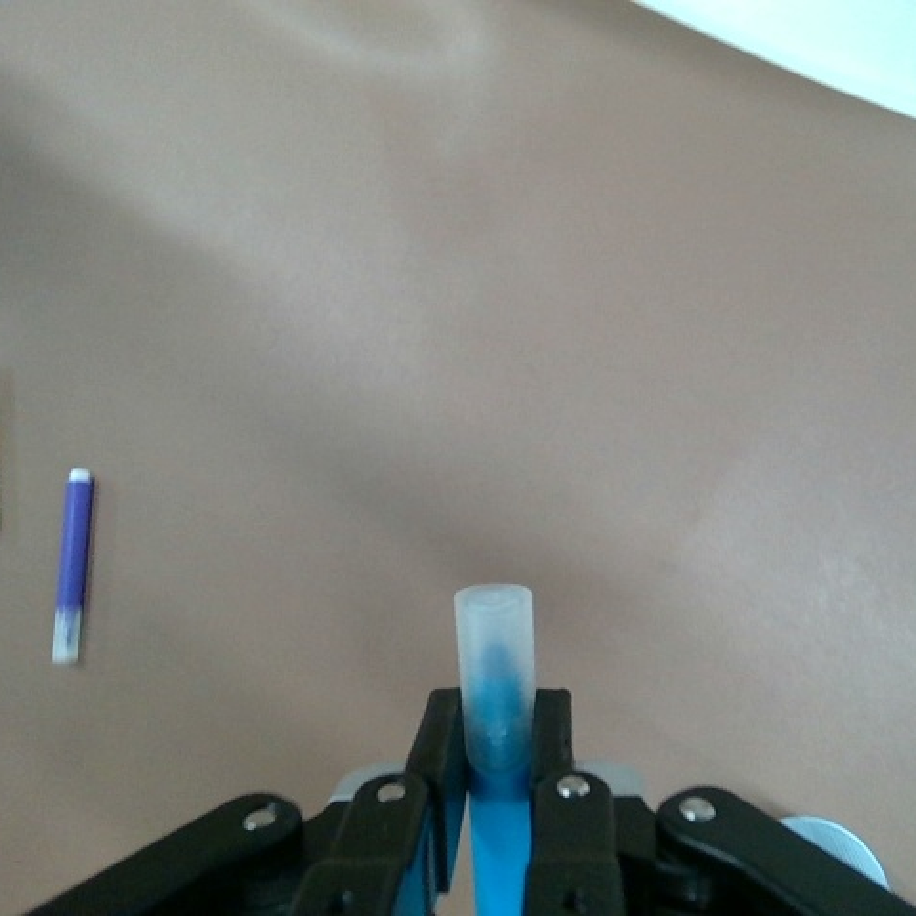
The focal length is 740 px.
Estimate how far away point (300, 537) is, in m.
0.496
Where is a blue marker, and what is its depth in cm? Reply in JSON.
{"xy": [79, 491], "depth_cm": 52.2}
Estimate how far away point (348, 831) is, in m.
0.106
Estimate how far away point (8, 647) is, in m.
0.527
